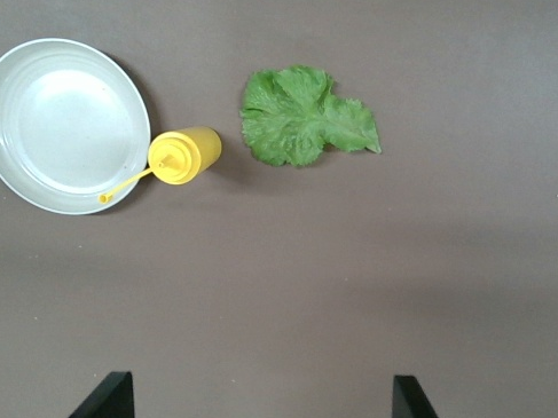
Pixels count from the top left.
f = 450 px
How far apart are the green lettuce leaf at (305,120) and point (343,397) in real space, point to point?
a. 15.0 in
b. 8.0 in
a. 15.0 in
which is nearer, the yellow squeeze bottle at (185,156) or the beige-white plate at (62,125)
a. the beige-white plate
b. the yellow squeeze bottle
b. the yellow squeeze bottle
How far is the green lettuce leaf at (305,120) from me, looking through this camera?
a. 20.2 in
b. 34.9 in
a. 20.2 in
distance camera point (369,41)
a. 11.6 in
b. 6.7 in
c. 34.4 in
d. 19.9 in
d. 19.9 in
Taking point (146,65) as the reference, how far behind it is point (343,397) in depth?
a. 1.9 in
b. 5.6 in
c. 9.7 in
d. 3.2 in
d. 3.2 in
distance camera point (162,112)
a. 21.0 in
b. 12.4 in
a. 21.0 in
How far back from the lens is point (323,42)?
a. 20.0 in
b. 4.1 in
c. 7.0 in
d. 11.9 in
a. 20.0 in
